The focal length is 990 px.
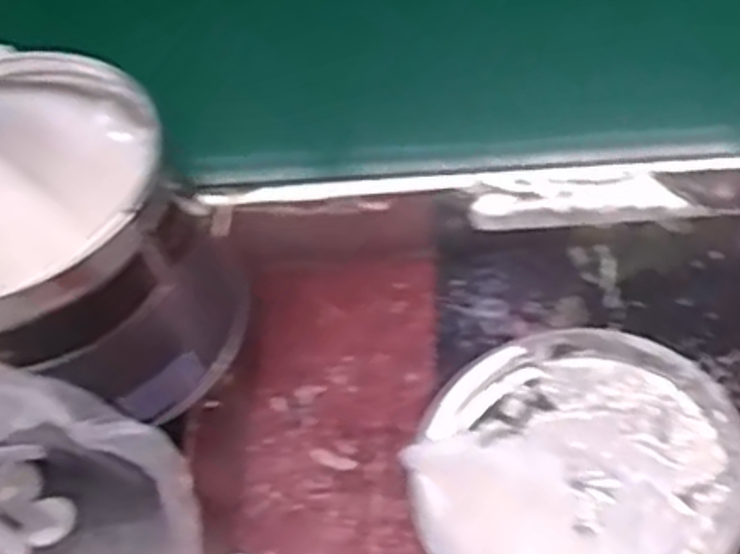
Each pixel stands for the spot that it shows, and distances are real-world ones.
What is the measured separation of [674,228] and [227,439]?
0.22 metres

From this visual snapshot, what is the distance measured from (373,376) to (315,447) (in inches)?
1.61

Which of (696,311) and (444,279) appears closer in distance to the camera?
(696,311)

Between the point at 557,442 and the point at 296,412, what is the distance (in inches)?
4.44

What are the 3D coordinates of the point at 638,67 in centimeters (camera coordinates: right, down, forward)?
(29.8, -23.2, 109.2)

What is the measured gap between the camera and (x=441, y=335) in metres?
0.44

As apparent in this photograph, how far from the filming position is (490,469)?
1.216 ft

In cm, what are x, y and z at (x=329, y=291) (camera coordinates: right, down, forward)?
(-1.7, 0.7, 46.7)

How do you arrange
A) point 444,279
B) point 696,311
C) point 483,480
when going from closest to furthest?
point 483,480
point 696,311
point 444,279

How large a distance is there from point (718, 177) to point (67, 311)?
0.29m

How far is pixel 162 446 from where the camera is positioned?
0.37 m

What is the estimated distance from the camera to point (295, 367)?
0.44 m

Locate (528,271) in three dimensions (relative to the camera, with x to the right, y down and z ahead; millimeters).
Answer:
(73, -3, 456)

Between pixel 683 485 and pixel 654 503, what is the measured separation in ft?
0.05

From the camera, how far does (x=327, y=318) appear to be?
1.497 feet

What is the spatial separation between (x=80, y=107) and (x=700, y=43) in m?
0.81

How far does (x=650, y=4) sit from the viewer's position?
102.7 cm

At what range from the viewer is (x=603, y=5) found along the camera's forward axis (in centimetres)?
102.0

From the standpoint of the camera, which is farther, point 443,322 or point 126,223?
point 443,322

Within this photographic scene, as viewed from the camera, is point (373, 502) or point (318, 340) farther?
point (318, 340)

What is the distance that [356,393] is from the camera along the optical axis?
433 mm

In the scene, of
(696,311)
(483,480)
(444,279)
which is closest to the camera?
(483,480)

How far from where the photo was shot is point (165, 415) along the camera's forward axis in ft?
1.43
